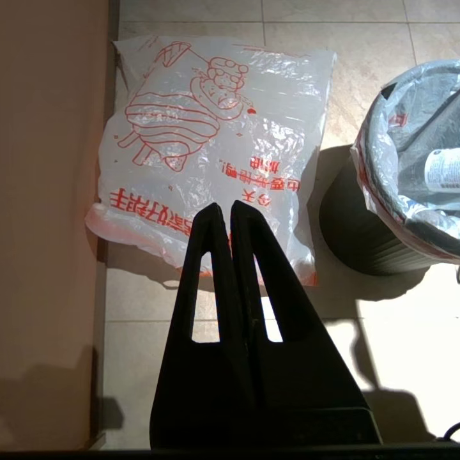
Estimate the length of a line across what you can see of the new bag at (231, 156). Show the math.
Physical size ≈ 37.0 cm
Edges: (102, 141), (315, 167)
Size in pixels = √((315 − 102)² + (167 − 141)²) = 215 px
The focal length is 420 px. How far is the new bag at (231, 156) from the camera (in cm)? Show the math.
Distance = focal length × physical size / size in pixels = 420 × 37.0 / 215 = 72.3 cm
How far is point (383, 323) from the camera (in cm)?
72.8
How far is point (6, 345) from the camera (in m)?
0.349
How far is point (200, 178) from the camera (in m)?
0.667
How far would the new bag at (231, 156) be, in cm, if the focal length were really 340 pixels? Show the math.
Distance = focal length × physical size / size in pixels = 340 × 37.0 / 215 = 58.5 cm
